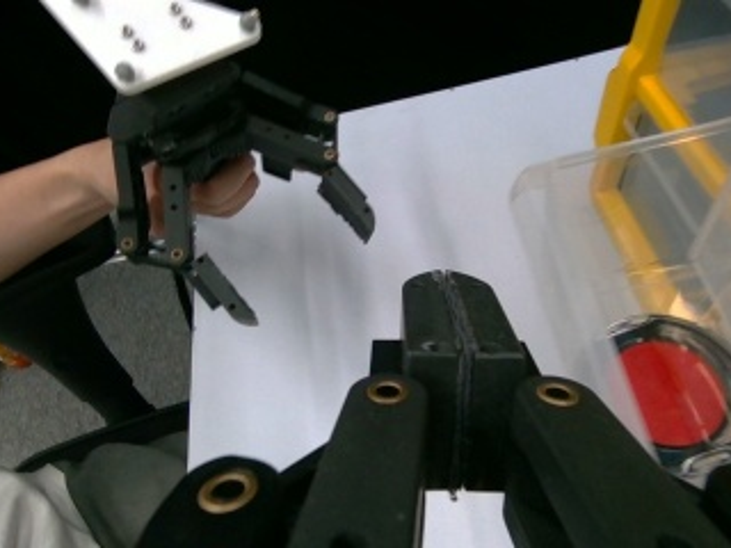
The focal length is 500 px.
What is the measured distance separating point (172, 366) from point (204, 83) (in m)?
0.962

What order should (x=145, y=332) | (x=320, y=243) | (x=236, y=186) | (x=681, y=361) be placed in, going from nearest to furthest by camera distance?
(x=681, y=361), (x=236, y=186), (x=320, y=243), (x=145, y=332)

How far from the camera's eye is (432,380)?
0.268ft

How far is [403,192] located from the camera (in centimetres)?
41.6

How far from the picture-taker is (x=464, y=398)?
0.268ft

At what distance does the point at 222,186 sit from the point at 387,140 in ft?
0.659

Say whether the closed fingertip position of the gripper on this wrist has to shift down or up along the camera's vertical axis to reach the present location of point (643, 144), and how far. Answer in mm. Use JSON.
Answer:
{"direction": "up", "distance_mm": 48}

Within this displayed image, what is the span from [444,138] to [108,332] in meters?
1.027

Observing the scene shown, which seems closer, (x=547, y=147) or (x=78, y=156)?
(x=78, y=156)

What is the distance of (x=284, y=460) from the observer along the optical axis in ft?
1.037

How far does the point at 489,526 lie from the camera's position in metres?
0.275

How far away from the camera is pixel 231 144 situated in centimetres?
25.7

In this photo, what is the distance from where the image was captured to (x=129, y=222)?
0.773 feet

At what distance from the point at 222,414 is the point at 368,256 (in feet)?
0.506

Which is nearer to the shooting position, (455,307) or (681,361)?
(455,307)

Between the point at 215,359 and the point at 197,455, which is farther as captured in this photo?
the point at 215,359

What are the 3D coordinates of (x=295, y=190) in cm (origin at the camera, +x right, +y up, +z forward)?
(-6.0, 7.3, 43.9)

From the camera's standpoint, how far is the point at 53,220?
1.136 feet

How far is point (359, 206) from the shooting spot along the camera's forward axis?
0.257 metres

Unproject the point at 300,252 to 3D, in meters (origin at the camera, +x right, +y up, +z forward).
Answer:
(-0.052, 0.017, 0.402)

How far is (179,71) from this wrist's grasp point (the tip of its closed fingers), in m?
0.165

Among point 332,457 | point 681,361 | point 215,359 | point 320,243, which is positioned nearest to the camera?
point 332,457

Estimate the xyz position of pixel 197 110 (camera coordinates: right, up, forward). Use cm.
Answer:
(-8.1, 8.0, 24.6)

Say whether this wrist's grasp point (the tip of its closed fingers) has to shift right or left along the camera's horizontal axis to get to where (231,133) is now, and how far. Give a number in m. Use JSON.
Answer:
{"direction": "left", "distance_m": 0.083}

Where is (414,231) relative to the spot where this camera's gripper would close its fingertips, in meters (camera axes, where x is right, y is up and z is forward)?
(0.025, 0.040, 0.282)

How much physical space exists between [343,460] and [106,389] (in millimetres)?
593

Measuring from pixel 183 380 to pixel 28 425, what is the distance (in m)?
0.343
